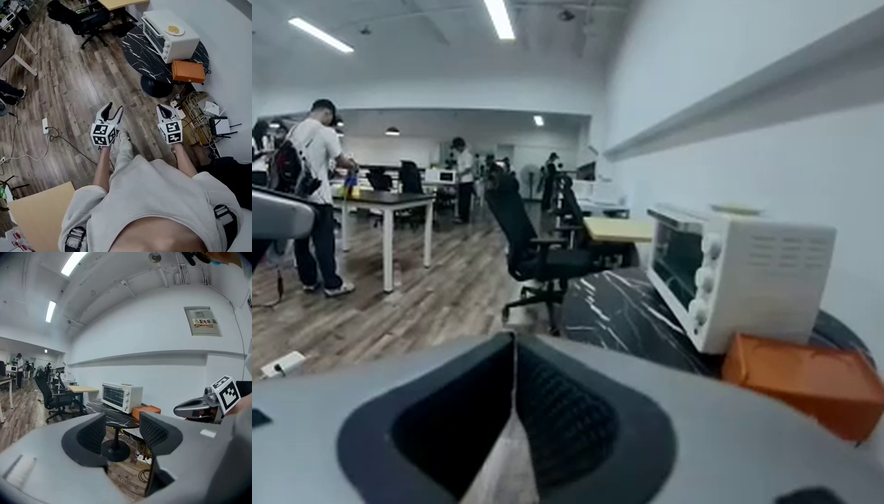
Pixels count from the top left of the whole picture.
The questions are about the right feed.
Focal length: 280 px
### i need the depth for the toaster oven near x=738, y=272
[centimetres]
46 cm.

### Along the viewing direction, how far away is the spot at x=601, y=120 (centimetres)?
425 cm.

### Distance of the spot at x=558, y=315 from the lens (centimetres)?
206 cm.

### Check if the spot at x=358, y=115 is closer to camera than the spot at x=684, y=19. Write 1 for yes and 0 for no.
0

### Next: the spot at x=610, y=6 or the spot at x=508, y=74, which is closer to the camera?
The spot at x=610, y=6.

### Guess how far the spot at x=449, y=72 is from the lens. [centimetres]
370 cm.

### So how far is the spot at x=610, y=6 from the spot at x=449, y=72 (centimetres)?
280 cm.

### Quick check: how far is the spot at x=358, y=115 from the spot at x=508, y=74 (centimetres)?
334 cm.

